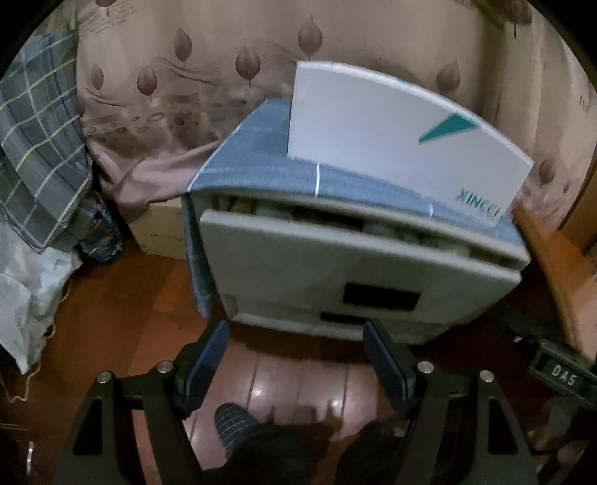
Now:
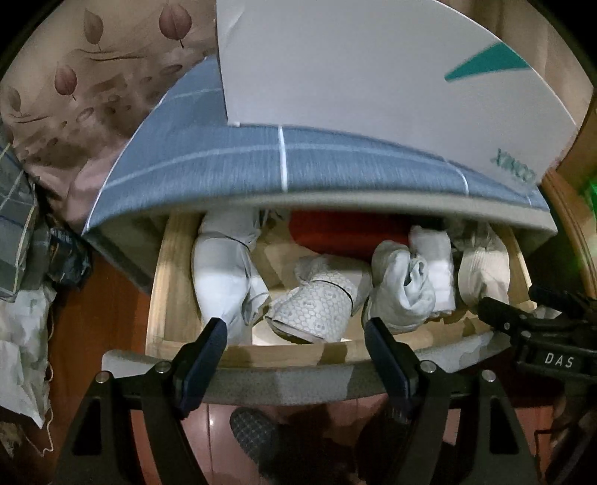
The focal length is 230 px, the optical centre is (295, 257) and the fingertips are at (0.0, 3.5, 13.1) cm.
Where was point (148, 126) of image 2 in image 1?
[232, 142]
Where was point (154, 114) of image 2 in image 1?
[235, 135]
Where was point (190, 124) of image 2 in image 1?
[263, 149]
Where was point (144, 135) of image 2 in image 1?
[230, 147]
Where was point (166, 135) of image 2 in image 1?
[247, 152]
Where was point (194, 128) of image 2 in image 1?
[266, 152]
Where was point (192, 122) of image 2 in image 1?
[264, 148]
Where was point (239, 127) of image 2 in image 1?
[294, 159]
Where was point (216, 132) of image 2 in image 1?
[280, 158]
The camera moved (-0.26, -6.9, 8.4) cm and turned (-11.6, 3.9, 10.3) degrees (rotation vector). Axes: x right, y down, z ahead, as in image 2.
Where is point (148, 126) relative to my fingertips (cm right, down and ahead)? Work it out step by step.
Same point in image 1: (232, 142)
Lens distortion: too large to triangulate
Depth by eye ≈ 14.8 cm
Right of the camera ≈ -13.0 cm
Down from the camera ≈ -11.6 cm
From the fingertips = (right, down, depth) - fingertips = (-13.0, -11.6, 14.8) - (0.0, 3.5, 13.1) = (-13.0, -15.1, 1.7) cm
Between the fingers? no
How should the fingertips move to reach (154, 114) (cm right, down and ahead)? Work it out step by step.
Same point in image 1: (235, 135)
Lens distortion: too large to triangulate
Depth by eye ≈ 15.9 cm
Right of the camera ≈ -13.6 cm
Down from the camera ≈ -13.8 cm
From the fingertips = (right, down, depth) - fingertips = (-13.6, -13.8, 15.9) - (0.0, 3.5, 13.1) = (-13.6, -17.3, 2.8) cm
Between the fingers? no
